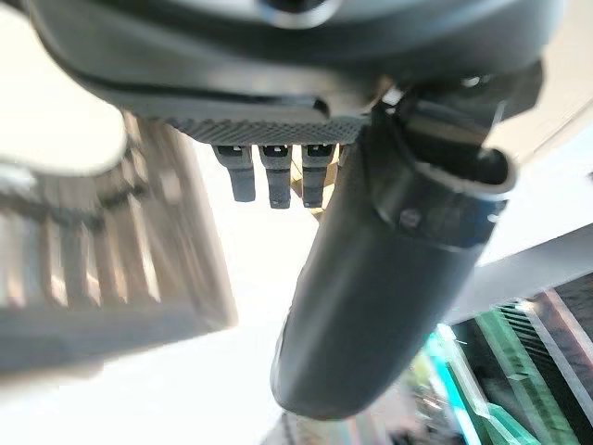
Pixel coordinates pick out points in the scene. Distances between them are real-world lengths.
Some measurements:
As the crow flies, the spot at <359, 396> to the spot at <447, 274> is 1.9 in.
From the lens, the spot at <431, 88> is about 1.9 in away.
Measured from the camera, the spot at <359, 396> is 3.2 in away.
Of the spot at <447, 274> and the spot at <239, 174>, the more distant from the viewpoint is the spot at <239, 174>.
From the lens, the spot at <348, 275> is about 2.5 in away.
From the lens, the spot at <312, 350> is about 3.0 in away.
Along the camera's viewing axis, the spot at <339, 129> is 2.7 in out.
